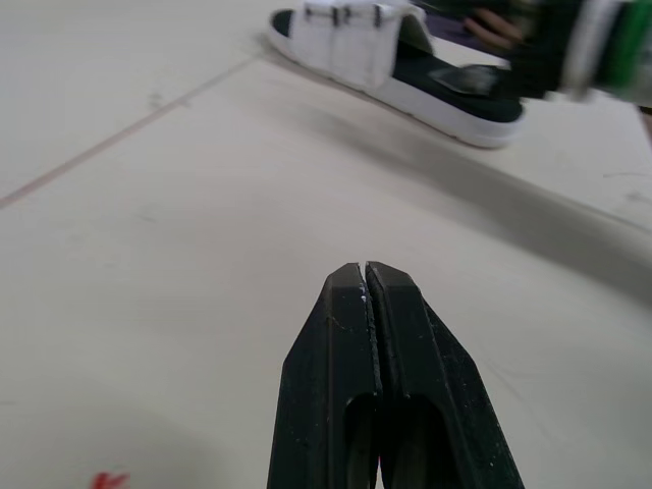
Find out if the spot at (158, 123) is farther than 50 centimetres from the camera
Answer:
no
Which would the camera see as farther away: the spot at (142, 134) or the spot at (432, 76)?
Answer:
the spot at (432, 76)
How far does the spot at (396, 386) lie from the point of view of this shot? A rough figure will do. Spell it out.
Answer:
six centimetres
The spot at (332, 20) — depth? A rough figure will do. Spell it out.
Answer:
thirty-three centimetres
